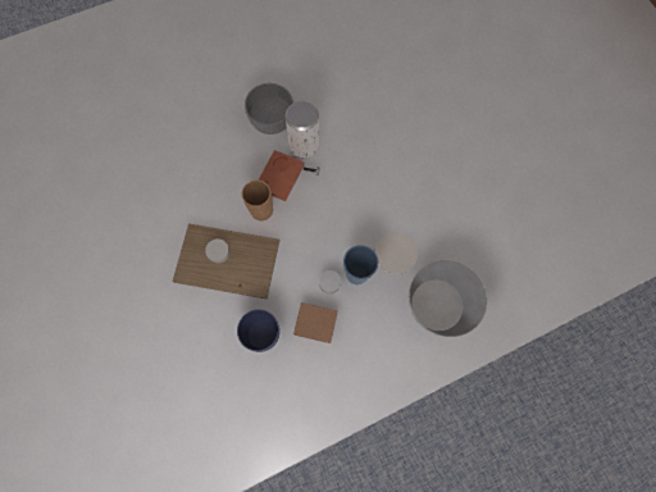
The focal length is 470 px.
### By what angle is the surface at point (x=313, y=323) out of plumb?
90°.

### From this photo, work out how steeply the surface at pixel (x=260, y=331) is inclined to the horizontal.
0°.

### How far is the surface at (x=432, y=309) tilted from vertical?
90°.

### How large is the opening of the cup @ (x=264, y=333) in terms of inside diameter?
71 mm.

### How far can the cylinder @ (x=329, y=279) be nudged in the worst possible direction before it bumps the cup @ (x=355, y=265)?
12 mm.

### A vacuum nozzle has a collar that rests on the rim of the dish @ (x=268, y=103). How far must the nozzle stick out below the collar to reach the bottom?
38 mm.

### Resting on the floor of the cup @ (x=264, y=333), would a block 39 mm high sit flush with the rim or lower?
Yes.

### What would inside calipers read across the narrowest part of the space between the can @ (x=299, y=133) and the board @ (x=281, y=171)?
11 mm.

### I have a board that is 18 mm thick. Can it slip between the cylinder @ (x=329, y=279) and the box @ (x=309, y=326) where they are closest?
Yes.

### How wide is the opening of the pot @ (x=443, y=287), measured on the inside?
140 mm.

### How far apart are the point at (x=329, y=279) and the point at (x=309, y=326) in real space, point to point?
99 mm.

